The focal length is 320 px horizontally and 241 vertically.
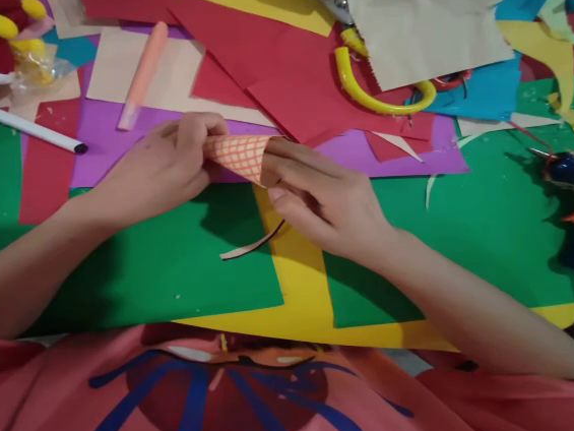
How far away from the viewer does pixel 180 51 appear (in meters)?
0.248

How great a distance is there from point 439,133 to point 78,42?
328 mm

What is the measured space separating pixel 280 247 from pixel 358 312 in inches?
4.19

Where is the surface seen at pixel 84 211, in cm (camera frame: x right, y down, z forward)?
(-14.4, -0.3, 20.8)

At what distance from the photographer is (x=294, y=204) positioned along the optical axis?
0.197 meters

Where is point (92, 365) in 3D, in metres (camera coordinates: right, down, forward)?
(-0.135, 0.138, 0.217)

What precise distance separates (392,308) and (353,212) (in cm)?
16.8

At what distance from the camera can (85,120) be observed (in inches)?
9.48

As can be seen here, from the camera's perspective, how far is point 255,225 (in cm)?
28.0

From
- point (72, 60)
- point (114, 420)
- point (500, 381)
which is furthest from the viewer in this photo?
point (500, 381)

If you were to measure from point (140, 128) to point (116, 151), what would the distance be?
0.033 metres

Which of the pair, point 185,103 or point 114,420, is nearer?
point 114,420

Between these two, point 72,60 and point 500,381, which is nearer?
point 72,60

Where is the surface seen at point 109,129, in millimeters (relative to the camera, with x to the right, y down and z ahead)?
(-151, -97, 246)

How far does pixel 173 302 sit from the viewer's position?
0.920ft

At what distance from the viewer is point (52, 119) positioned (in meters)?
0.235

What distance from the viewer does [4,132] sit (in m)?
0.232

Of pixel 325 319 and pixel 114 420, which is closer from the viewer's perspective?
pixel 114 420

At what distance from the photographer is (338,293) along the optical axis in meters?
0.307

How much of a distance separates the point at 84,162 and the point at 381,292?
298mm

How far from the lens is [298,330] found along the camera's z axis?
310 mm

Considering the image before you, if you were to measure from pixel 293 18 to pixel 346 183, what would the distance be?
0.679 feet

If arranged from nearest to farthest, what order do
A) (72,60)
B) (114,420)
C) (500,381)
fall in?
(114,420), (72,60), (500,381)
